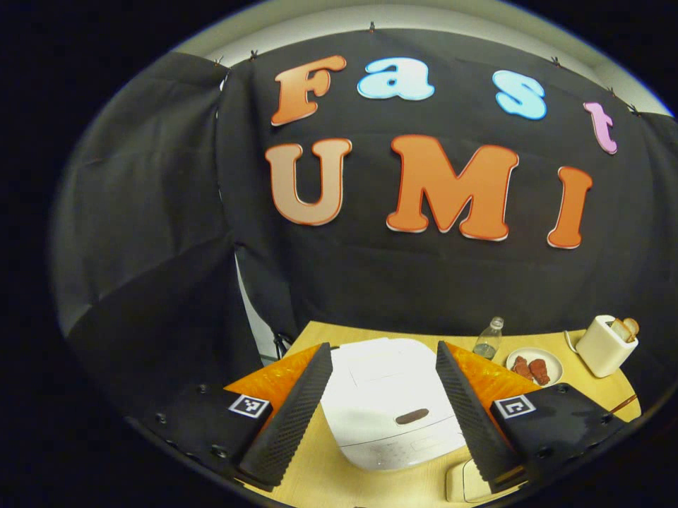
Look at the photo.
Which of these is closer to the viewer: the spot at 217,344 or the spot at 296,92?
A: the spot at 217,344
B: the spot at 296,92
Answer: B
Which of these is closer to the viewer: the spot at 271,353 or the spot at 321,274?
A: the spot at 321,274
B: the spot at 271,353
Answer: A
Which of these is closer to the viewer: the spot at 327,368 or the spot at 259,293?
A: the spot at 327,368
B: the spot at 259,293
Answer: A
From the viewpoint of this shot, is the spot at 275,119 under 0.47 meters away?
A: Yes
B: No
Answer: B
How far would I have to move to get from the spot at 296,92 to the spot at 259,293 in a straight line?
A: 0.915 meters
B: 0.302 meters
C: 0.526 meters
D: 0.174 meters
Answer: A
